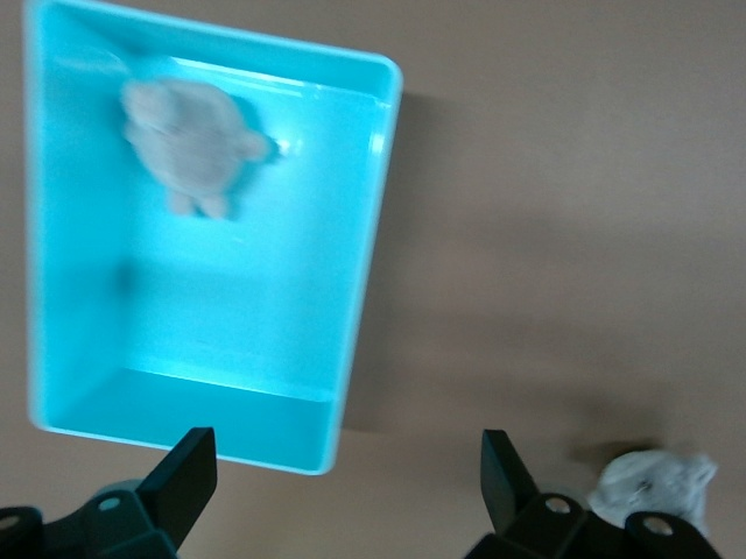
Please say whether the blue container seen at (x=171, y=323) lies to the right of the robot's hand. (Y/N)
N

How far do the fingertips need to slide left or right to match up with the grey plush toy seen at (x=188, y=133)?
Around 132 millimeters left.

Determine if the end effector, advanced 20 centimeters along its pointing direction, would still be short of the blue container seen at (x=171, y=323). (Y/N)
Y

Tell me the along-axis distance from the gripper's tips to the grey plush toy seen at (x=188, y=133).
That'd be 188 millimeters.

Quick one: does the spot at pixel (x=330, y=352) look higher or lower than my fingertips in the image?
In the image, the spot at pixel (x=330, y=352) appears higher than the fingertips.

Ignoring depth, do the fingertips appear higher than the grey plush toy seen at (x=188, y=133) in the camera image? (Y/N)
N.

